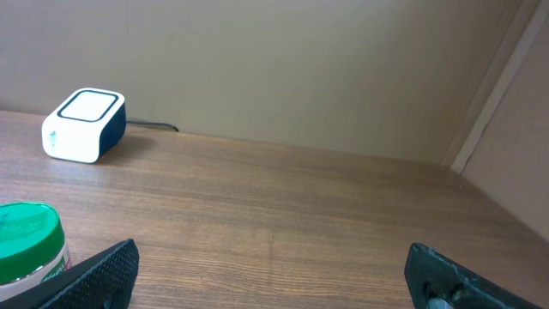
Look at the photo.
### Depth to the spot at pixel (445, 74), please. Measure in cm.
60.8 cm

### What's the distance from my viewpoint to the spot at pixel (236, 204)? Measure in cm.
42.1 cm

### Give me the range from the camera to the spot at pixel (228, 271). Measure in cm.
30.9 cm

